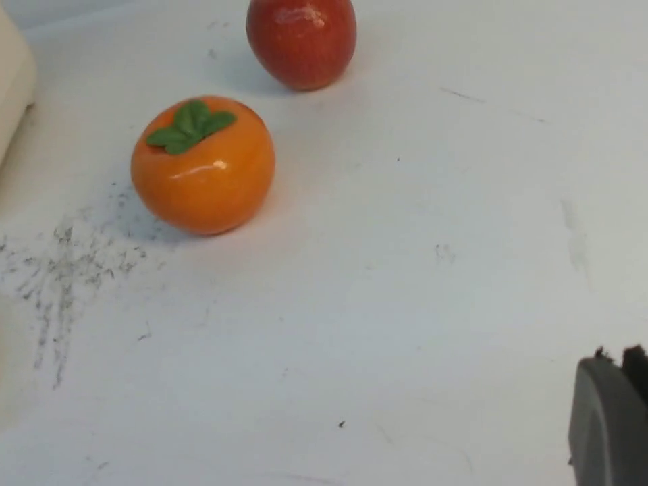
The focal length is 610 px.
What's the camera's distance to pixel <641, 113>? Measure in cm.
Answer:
35.5 centimeters.
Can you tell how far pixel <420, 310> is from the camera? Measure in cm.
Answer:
29.3 centimeters.
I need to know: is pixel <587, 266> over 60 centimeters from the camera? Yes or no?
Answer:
No.
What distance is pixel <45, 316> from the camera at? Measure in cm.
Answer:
36.5 centimeters.
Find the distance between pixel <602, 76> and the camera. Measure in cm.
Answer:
39.2 centimeters.
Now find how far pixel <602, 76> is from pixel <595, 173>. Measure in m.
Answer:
0.101 meters.
